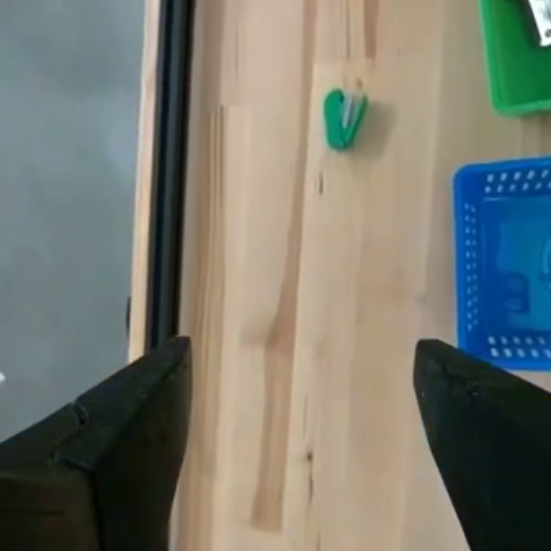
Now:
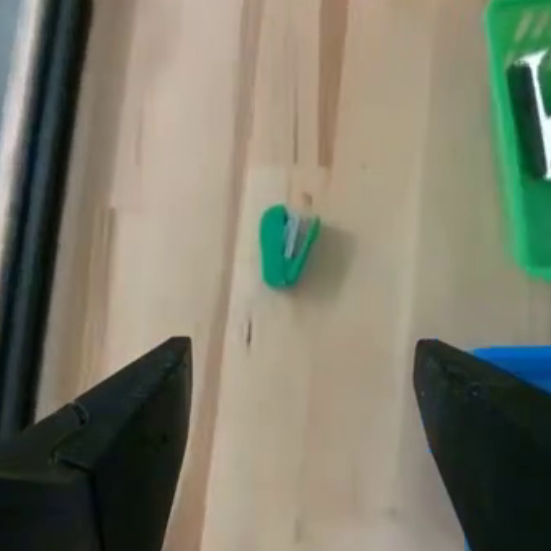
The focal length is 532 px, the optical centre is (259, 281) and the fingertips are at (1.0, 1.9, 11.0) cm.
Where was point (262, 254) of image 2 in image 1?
[326, 126]
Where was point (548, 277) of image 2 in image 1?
[518, 112]
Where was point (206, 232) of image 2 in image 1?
[287, 115]
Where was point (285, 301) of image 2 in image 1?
[345, 159]
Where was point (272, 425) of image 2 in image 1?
[339, 247]
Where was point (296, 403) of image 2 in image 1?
[355, 230]
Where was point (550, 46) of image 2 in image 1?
out of view
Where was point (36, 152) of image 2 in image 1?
[169, 64]
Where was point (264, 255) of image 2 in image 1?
[327, 127]
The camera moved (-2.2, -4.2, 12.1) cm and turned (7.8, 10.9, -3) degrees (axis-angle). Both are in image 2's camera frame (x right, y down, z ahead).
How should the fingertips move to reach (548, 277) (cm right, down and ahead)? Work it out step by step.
Same point in image 1: (518, 112)
Lens distortion: small
With the camera's turn undone = (518, 112) rotated by (-7.8, -10.9, 3) degrees = (402, 208)
Shift in x = 402 − 548 = -146 px
Pixels from centre = 402 − 259 = 143 px
Depth = (focal length × move right − pixels from centre × move ahead) / shift = (532 × (-2.2) − 143 × 12.1) / (-146) = (-1170.4 − 1730.3) / (-146) = -2900.7 / (-146) = 19.9 cm
Right of the camera = (x − centre x) × depth / focal length = (548 − 259) × 19.9 / 532 = 10.8 cm
Down from the camera = (y − centre y) × depth / focal length = (277 − 281) × 19.9 / 532 = -0.1 cm
From the fingertips = (right, down, depth) − fingertips = (10.8, -0.1, 19.9) − (1.0, 1.9, 11.0) = (9.8, -2.0, 8.9) cm
Is that point where the fingertips would close? no
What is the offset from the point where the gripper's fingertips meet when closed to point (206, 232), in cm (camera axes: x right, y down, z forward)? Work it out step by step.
Same point in image 1: (287, 115)
Lens distortion: small
With the camera's turn undone = (287, 115) rotated by (-7.8, -10.9, 3) degrees = (193, 190)
Shift in y = 190 − 232 = -42 px
Pixels from centre = 190 − 281 = -91 px
Depth = (focal length × move down − pixels from centre × move ahead) / shift = (532 × (-4.2) − (-91) × 12.1) / (-42) = (-2234.4 − (-1101.1)) / (-42) = -1133.3 / (-42) = 27.0 cm
Right of the camera = (x − centre x) × depth / focal length = (206 − 259) × 27.0 / 532 = -2.7 cm
Down from the camera = (y − centre y) × depth / focal length = (232 − 281) × 27.0 / 532 = -2.5 cm
From the fingertips = (right, down, depth) − fingertips = (-2.7, -2.5, 27.0) − (1.0, 1.9, 11.0) = (-3.7, -4.4, 16.0) cm
Is that point where the fingertips would close? no
